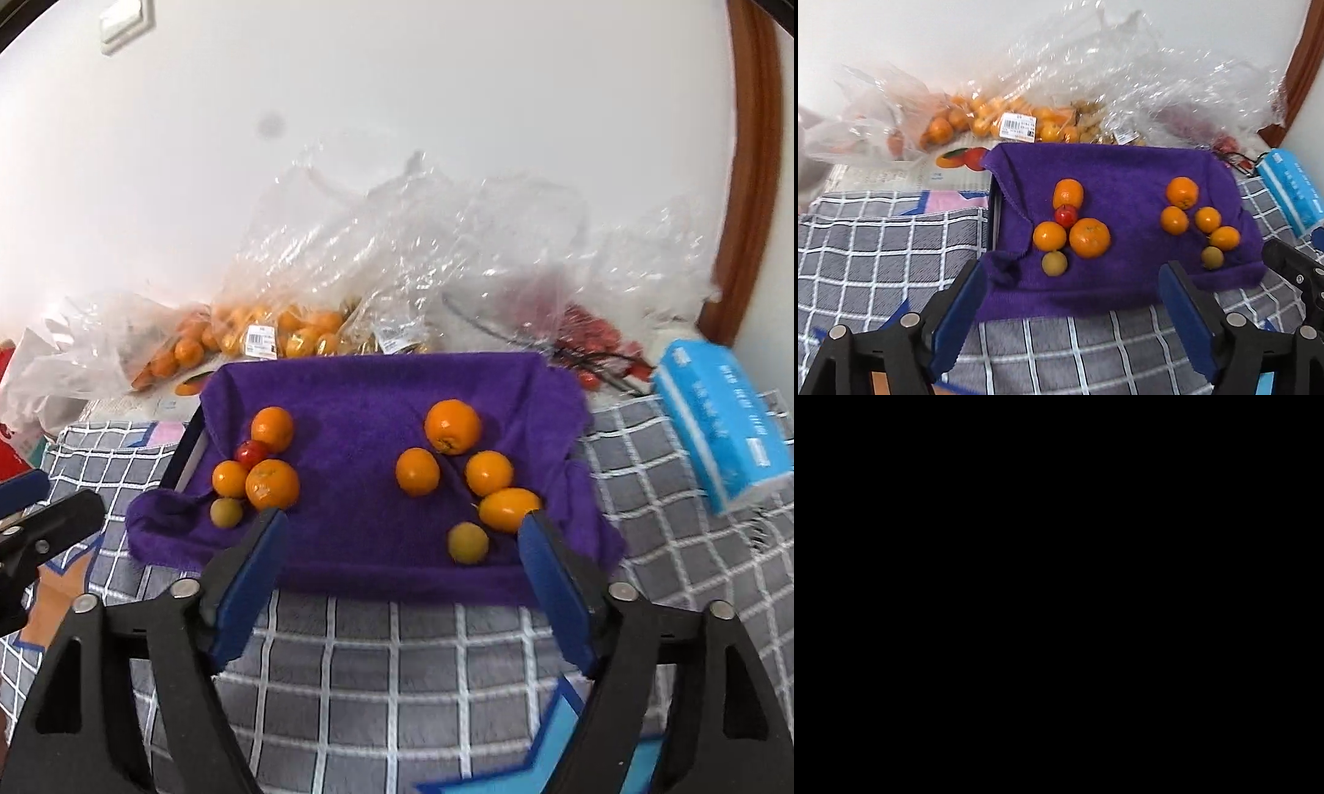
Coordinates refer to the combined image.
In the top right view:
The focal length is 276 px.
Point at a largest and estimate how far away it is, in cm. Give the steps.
Position in the image: (1089, 238)
Edge pixels: (1075, 253), (1103, 223)
Span in pixels = √((1103 − 1075)² + (253 − 223)²) = 41 px
Actual span ≈ 4.2 cm
Depth = focal length × actual span ÷ span in pixels = 276 × 4.2 ÷ 41 = 28.3 cm
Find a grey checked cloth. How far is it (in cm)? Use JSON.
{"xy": [889, 239], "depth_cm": 26.2}
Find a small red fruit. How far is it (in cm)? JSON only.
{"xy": [1065, 216], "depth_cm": 28.1}
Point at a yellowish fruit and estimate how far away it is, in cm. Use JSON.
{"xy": [1054, 263], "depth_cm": 25.7}
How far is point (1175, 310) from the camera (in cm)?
9.0
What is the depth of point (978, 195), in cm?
32.4
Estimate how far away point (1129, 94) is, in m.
0.381
